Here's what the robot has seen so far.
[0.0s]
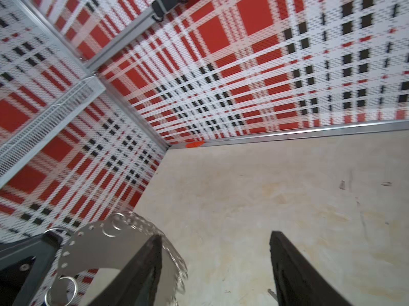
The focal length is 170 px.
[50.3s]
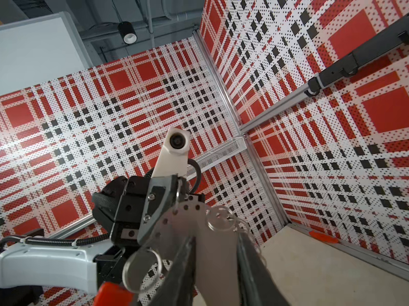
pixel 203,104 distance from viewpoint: 81.9 centimetres.
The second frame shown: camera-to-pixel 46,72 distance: 74.1 centimetres.
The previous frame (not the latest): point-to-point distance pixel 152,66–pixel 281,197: 56.8 centimetres.
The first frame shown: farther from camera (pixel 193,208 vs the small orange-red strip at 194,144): The small orange-red strip at 194,144.
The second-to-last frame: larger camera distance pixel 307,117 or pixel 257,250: Pixel 307,117.
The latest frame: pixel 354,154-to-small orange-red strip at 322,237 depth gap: 19.0 centimetres.
